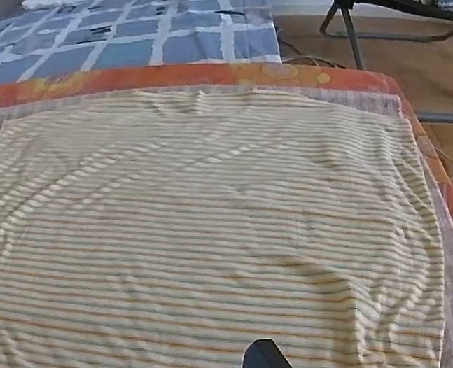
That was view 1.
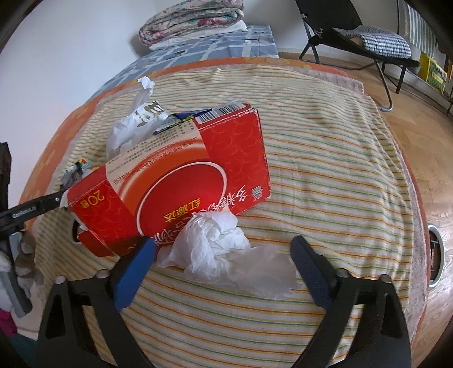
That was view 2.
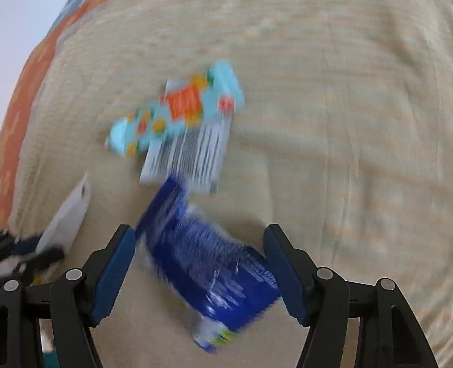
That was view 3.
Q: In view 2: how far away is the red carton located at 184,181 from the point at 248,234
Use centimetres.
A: 6.5 cm.
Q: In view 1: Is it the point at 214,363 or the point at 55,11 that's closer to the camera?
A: The point at 214,363.
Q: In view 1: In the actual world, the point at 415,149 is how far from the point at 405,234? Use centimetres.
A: 15.0 cm.
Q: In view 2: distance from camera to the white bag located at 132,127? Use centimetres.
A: 14.1 cm.
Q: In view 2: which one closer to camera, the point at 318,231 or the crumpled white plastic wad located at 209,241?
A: The crumpled white plastic wad located at 209,241.
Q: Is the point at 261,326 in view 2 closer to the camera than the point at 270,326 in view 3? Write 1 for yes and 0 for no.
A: 1
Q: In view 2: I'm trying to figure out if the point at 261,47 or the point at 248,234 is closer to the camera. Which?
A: The point at 248,234.
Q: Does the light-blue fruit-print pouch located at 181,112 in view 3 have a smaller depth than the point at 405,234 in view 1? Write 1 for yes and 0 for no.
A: 1
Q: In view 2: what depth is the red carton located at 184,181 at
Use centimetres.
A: 10.1 cm.
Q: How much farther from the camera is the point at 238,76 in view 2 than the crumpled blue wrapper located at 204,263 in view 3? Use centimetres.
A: 14.1 cm.
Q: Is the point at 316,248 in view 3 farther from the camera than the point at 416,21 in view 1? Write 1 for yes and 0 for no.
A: 0
